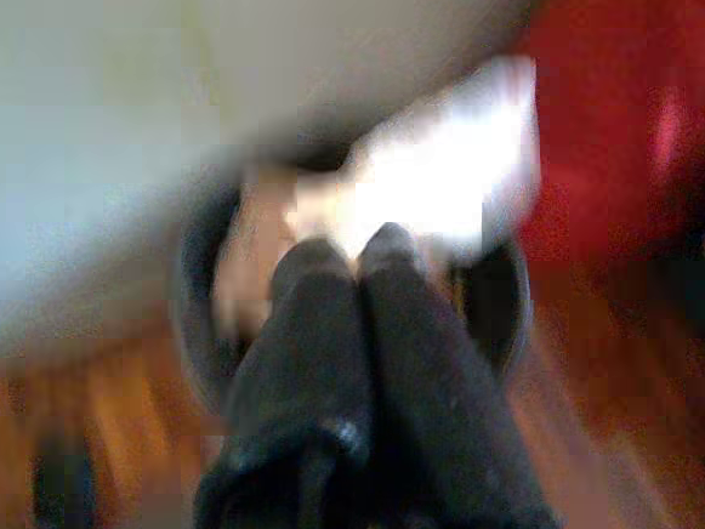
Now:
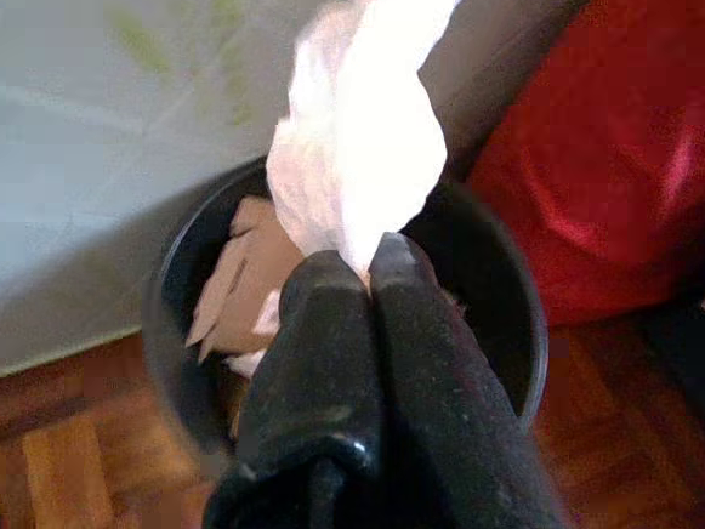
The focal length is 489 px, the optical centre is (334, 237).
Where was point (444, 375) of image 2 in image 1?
on the gripper
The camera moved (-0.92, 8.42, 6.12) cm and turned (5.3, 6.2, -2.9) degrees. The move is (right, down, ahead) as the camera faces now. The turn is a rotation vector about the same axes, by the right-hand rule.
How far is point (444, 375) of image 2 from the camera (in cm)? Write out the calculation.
In image 1: it moves with the camera, so can't triangulate
Estimated depth ≈ 5.8 cm
